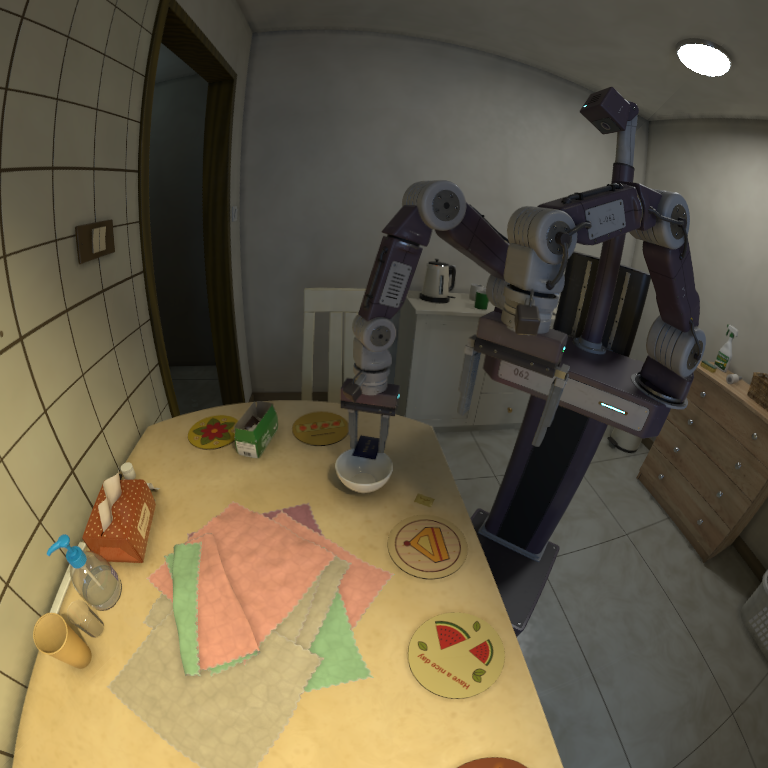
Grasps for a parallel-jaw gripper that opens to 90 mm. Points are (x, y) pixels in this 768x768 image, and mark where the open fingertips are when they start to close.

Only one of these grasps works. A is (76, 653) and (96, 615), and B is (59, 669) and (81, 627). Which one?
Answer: B

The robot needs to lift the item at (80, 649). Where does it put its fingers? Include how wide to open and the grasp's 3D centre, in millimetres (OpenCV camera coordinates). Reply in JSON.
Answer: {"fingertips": [[61, 668], [80, 629]], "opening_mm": 82, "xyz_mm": [-475, 401, 266]}

